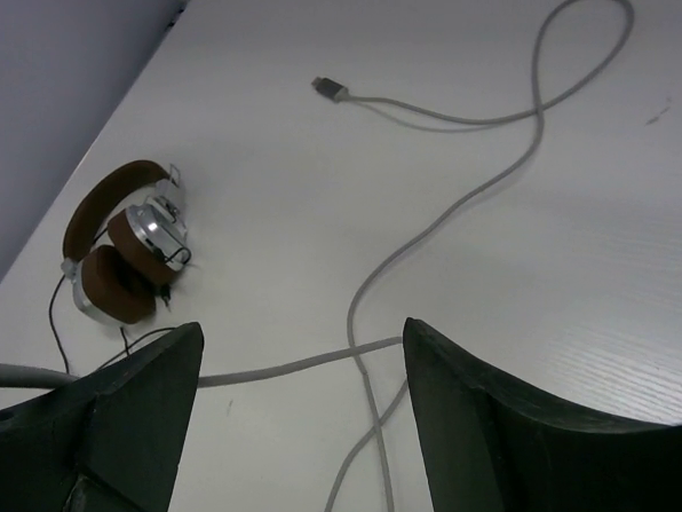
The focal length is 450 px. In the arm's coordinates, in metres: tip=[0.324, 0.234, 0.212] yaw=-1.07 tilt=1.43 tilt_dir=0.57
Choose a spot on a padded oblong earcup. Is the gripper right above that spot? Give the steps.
Padded oblong earcup: at (113, 286)
Spot straight below the gripper: (429, 436)
Error right in the image ≈ -0.249 m
Error up in the image ≈ 0.137 m
Image right, in the arm's axes = (cos(yaw), sin(yaw)) = (cos(-1.07), sin(-1.07)) = (0.480, -0.877)
Image up, in the arm's axes = (-sin(yaw), cos(yaw)) = (0.877, 0.480)
Move = error right * image right + error up * image up = -0.249 * (0.480, -0.877) + 0.137 * (0.877, 0.480) = (0.001, 0.284) m
New position = tip + move = (0.324, 0.234) + (0.001, 0.284) = (0.325, 0.518) m
Length of the move = sqrt(0.001^2 + 0.284^2) = 0.284 m
Lined up (within 0.02 m)? 0.284 >= 0.02, so no
